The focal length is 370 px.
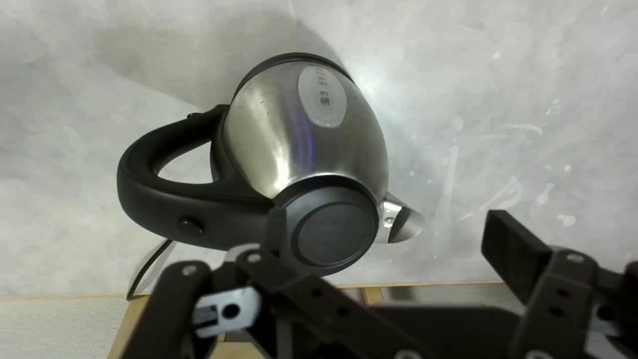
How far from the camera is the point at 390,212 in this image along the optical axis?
27.1cm

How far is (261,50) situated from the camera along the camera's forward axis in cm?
39.6

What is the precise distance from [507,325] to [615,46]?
495mm

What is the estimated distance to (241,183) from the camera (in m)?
0.24

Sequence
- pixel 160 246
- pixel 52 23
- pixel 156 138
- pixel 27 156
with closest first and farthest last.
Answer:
pixel 156 138
pixel 52 23
pixel 27 156
pixel 160 246

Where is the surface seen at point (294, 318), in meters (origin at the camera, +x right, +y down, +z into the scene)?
(-0.006, 0.034, 0.091)

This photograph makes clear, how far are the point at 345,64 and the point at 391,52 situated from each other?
5.2cm

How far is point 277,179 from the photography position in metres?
0.23

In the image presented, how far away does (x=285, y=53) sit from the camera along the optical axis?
15.54 inches

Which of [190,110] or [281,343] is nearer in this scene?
[281,343]

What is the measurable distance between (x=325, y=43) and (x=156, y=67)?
0.18 m

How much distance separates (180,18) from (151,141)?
16.8 cm

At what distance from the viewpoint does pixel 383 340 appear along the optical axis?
0.07m

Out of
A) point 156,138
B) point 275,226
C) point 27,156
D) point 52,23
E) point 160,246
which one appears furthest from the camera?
point 160,246

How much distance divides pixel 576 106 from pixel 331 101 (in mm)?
367

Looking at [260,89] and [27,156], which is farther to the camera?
[27,156]

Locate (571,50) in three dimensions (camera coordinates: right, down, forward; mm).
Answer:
(295, -153, 428)

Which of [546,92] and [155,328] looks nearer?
[155,328]

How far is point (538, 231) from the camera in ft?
1.89

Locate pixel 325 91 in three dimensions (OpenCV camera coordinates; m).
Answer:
(0.005, -0.073, 0.295)

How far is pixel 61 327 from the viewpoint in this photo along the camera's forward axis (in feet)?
1.94

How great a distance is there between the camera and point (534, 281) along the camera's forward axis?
0.412 feet

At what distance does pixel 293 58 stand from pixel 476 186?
31.9 cm
